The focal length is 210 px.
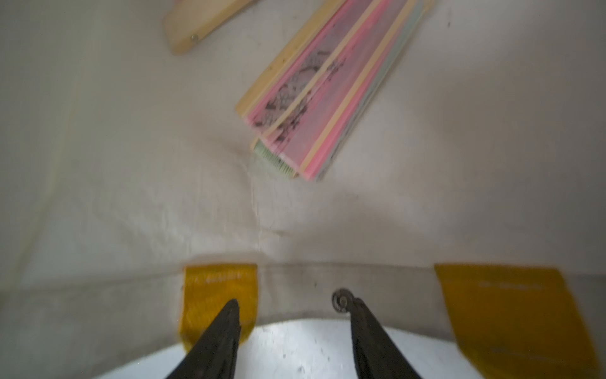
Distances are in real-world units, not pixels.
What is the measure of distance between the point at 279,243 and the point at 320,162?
0.182ft

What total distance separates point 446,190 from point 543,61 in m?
0.10

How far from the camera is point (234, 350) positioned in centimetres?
8.7

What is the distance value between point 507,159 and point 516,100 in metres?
0.04

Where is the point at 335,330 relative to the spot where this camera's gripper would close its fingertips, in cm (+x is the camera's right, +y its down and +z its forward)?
(2.4, 3.1, 3.7)

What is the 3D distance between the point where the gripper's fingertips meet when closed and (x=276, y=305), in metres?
0.05

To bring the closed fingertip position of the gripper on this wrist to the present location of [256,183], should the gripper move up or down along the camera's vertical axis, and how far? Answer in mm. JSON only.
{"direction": "up", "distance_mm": 54}

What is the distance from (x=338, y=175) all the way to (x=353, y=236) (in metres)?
0.04

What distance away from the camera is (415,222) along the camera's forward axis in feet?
0.43

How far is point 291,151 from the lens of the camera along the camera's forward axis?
12.7 centimetres

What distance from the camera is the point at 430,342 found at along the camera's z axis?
12.6 cm

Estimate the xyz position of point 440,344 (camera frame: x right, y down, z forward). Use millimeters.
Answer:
(86, 85, 125)

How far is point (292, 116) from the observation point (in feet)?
0.41

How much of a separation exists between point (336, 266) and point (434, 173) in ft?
0.27

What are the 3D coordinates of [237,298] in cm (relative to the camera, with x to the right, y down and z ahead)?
(-3.7, 6.5, 13.6)

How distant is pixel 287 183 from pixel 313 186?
0.058ft

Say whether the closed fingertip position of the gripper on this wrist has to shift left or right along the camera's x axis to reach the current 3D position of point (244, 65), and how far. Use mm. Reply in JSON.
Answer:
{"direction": "left", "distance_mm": 36}

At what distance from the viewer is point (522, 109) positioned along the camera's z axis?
130mm

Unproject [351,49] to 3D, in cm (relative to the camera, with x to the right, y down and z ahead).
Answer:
(3.3, -7.8, 12.6)

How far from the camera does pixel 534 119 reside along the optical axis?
0.13 meters

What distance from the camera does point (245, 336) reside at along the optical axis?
0.14 metres

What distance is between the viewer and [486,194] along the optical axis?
12.8 centimetres
